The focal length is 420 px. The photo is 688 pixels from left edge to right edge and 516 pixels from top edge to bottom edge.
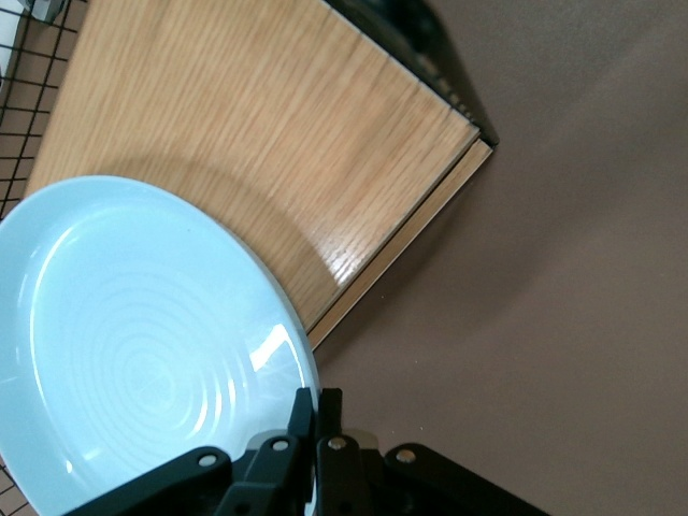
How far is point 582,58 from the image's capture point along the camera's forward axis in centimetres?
23.9

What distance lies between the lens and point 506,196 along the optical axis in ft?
0.877

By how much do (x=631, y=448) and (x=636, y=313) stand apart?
91 millimetres

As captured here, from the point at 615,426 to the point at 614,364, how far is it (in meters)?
0.042

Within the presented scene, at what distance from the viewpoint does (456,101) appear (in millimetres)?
266

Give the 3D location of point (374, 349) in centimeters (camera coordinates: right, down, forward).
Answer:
(2.2, 7.0, 32.3)

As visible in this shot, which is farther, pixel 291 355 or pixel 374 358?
pixel 374 358

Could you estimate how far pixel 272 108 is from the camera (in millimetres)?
142

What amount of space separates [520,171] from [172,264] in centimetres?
21.1

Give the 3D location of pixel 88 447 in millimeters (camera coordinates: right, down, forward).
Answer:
(-132, 96, 210)

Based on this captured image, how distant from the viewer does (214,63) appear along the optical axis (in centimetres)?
14.8

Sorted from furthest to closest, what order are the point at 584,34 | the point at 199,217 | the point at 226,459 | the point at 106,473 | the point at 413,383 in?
the point at 413,383
the point at 584,34
the point at 106,473
the point at 199,217
the point at 226,459

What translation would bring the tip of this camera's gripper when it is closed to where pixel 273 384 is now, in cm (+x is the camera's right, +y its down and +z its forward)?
(-1.8, -1.0, 0.2)

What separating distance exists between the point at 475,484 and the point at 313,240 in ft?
0.287

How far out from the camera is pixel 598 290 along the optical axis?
0.259m

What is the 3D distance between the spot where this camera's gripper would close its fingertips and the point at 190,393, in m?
0.060

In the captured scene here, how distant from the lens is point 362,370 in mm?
331

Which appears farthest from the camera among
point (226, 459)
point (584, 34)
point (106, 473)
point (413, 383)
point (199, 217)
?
point (413, 383)

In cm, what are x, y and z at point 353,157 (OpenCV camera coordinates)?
(0.2, -3.3, 13.5)

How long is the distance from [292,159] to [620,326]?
23.6 centimetres

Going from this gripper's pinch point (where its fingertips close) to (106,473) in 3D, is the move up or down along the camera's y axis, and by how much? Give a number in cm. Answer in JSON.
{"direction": "down", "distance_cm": 4.8}

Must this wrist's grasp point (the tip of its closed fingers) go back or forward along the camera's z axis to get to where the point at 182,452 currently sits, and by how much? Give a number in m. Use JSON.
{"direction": "forward", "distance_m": 0.024}

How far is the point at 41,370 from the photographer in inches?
8.37

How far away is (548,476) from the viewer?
0.291 metres

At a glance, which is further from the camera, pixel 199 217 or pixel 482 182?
pixel 482 182

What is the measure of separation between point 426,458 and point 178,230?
0.407ft

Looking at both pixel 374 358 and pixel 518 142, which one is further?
pixel 374 358
